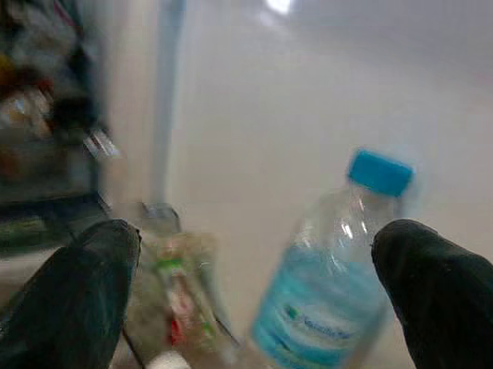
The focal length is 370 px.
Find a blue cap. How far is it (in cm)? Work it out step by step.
Location: (383, 175)
Endpoints: (351, 163), (407, 184)
Span in pixels = sqrt((407 - 351)^2 + (184 - 163)^2) = 60 px
Real span ≈ 2.9 cm
Distance from the camera = focal length * real span / span in pixels = 370 * 2.9 / 60 = 17.9 cm
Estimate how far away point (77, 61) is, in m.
0.530
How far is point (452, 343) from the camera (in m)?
0.069
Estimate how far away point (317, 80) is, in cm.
23.2
